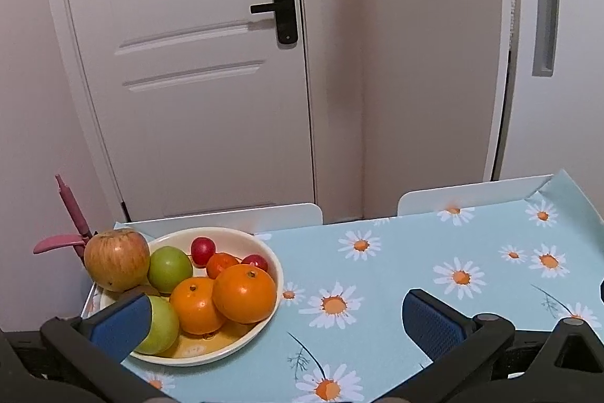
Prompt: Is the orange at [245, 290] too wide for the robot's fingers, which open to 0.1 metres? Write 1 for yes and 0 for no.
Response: 0

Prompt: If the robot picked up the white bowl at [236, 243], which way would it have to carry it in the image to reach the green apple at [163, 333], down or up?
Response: Down.

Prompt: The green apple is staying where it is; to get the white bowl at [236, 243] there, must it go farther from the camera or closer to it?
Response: Closer.

